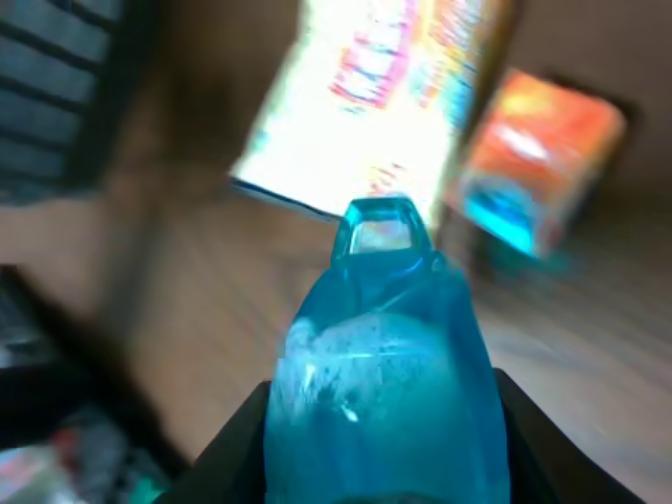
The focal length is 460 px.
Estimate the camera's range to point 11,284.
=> Somewhere near 48.5 centimetres.
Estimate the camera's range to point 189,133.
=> Somewhere near 37.7 centimetres.
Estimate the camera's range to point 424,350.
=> Somewhere near 7.6 centimetres.
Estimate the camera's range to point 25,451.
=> Somewhere near 34.2 centimetres.
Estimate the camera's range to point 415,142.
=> Somewhere near 22.9 centimetres.
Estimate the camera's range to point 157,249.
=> Somewhere near 38.4 centimetres.
